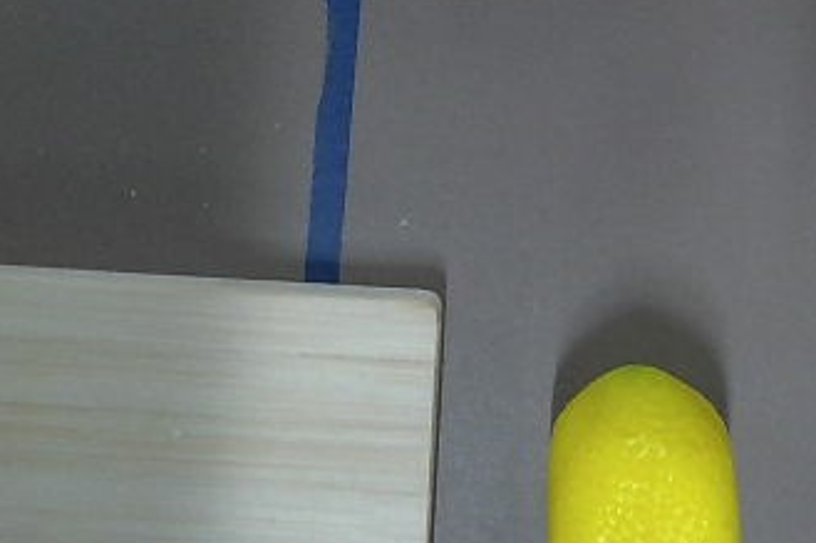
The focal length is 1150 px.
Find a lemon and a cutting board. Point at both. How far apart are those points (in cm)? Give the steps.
Lemon: at (643, 504), depth: about 29.4 cm
Cutting board: at (70, 504), depth: about 32.0 cm
Gap across the image: about 15.8 cm
Depth gap = 32.0 - 29.4 = 2.6 cm
Straight-line distance = sqrt(gap across the image^2 + depth gap^2) = sqrt(15.8^2 + 2.6^2) = 16.0 cm
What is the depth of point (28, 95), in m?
0.324
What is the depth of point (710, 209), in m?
0.332
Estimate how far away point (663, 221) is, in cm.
33.2
